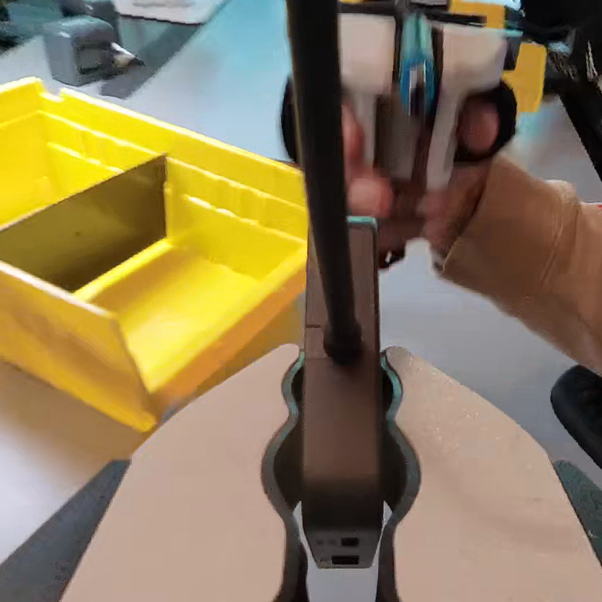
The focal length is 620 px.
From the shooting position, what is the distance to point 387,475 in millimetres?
99

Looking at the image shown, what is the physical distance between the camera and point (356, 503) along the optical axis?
93 millimetres

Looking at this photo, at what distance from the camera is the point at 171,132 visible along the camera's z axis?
1.711ft

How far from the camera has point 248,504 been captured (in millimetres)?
84

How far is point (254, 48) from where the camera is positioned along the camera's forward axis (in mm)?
1029

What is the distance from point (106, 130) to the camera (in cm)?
56.3

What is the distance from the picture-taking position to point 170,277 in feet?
1.761

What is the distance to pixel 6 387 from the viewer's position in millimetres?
424

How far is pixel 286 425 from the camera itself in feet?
0.329
